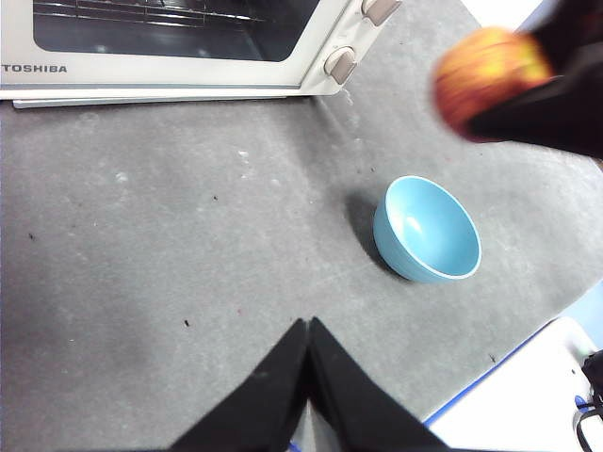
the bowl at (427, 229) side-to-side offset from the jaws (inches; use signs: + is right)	5.3
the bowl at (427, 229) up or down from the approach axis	down
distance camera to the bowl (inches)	19.4
